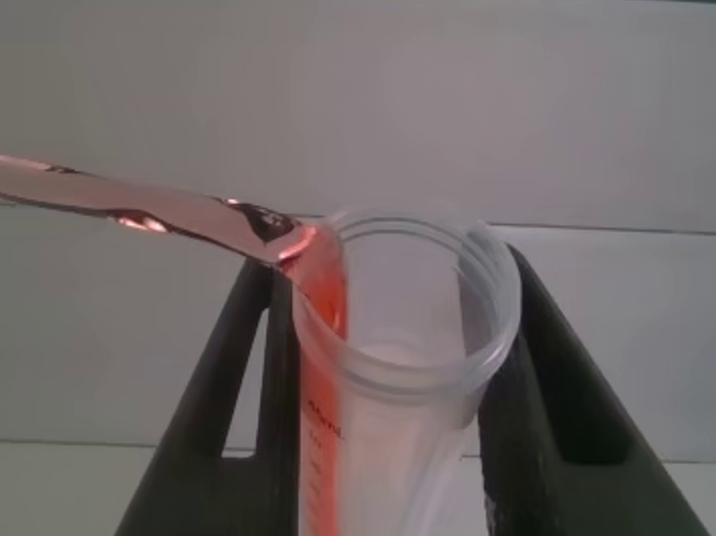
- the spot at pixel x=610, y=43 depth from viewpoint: 1.24 m
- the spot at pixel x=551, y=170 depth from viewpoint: 1.23 m
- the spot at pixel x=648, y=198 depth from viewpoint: 1.25 m
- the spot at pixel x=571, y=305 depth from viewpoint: 1.19 m
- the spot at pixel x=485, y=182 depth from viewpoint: 1.21 m
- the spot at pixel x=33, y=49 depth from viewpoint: 1.12 m
